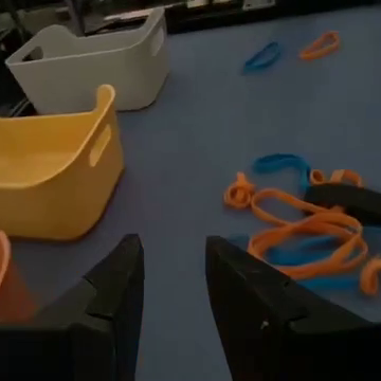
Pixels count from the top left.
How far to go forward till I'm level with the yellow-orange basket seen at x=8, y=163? 29.6 centimeters more.
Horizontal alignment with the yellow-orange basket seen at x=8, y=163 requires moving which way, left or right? Confirmed: left.
